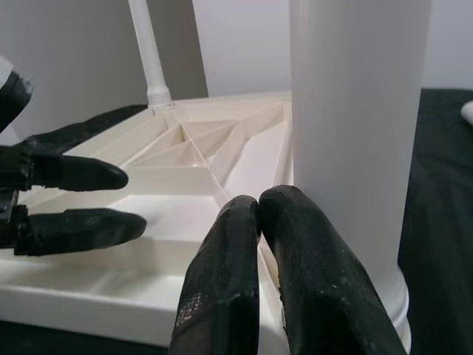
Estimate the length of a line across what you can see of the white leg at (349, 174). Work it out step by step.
True size ~ 3.7 cm
Endpoints: (294, 174), (408, 174)
Apparent size = 408 - 294 = 114 px
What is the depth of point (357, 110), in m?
0.086
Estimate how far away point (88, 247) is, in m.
0.177
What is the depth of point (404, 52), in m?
0.080
